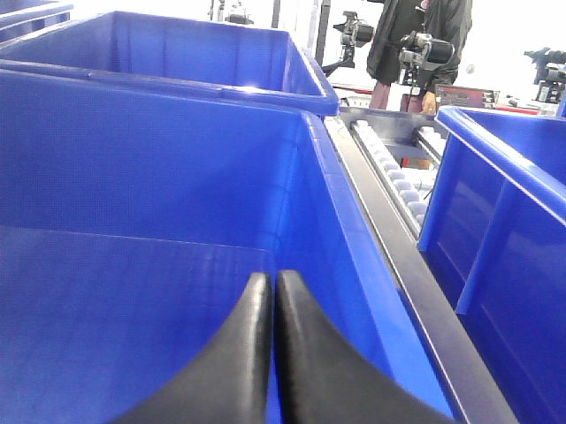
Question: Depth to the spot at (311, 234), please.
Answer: ~30.2 cm

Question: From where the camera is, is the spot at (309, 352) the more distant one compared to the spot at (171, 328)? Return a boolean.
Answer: false

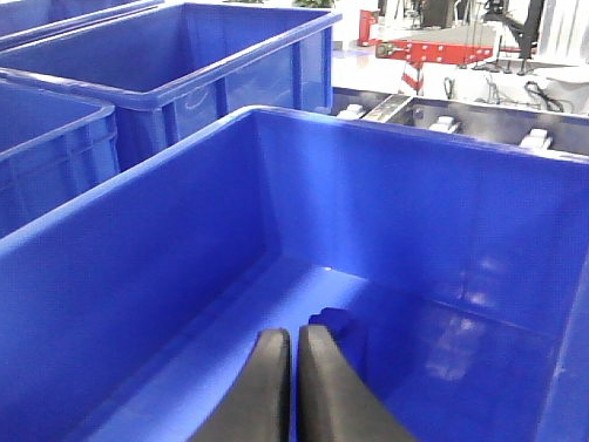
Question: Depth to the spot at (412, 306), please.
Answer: ~56.7 cm

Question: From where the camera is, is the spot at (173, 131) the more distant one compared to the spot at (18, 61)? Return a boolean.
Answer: false

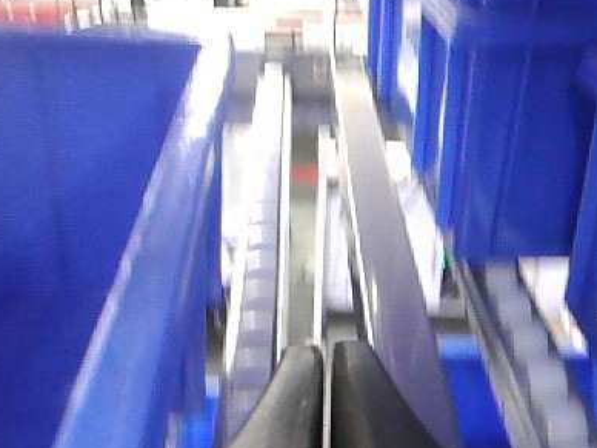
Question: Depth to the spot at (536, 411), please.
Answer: ~43.4 cm

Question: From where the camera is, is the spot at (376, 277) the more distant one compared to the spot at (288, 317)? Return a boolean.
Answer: false

